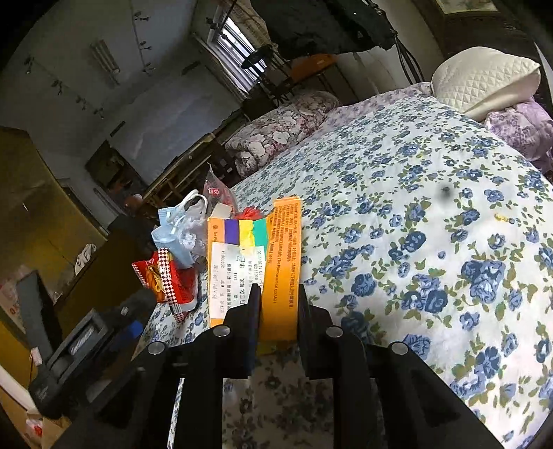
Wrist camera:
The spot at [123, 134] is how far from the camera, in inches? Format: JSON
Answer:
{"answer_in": 101.7}
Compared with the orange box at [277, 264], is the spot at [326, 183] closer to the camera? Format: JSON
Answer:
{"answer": false}
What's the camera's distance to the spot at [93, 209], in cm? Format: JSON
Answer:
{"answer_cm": 222.2}
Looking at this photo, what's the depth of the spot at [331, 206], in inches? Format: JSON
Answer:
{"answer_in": 7.6}
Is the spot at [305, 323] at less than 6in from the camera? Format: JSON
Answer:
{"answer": true}
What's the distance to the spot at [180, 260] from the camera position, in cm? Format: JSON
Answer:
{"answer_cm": 20.1}
